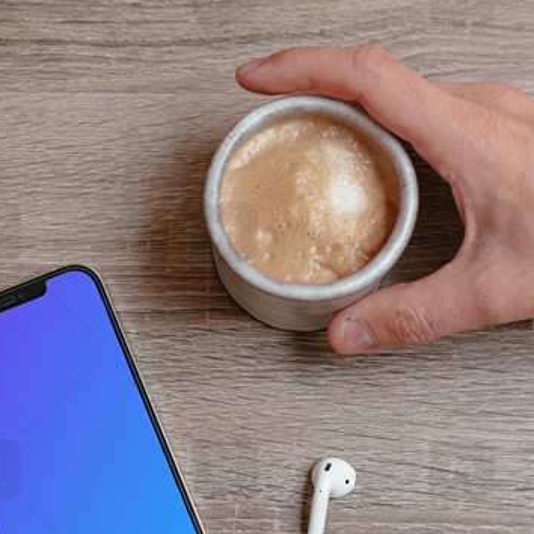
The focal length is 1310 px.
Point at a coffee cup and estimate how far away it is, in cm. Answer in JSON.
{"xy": [349, 198], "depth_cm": 42.5}
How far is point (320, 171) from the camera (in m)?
0.427
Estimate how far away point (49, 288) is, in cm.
48.1
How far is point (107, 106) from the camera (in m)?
0.488
